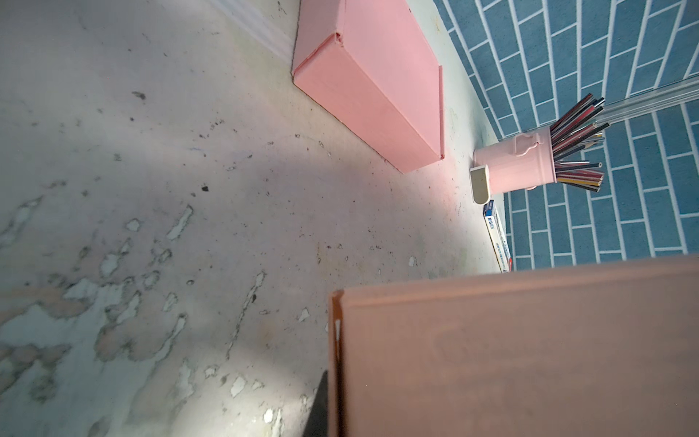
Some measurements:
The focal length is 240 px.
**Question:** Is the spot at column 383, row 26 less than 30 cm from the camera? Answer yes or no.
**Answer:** Yes

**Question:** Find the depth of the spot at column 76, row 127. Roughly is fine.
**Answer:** About 9 cm from the camera.

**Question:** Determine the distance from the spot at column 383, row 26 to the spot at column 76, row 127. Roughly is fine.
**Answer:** It's about 18 cm.

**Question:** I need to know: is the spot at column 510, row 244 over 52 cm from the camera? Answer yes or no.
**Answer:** Yes

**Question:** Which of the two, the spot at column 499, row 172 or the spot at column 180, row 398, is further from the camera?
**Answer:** That's the spot at column 499, row 172.

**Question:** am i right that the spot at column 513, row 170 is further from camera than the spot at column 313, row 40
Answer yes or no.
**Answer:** Yes

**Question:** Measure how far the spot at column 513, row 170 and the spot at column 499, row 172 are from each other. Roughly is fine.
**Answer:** 2 cm or so.

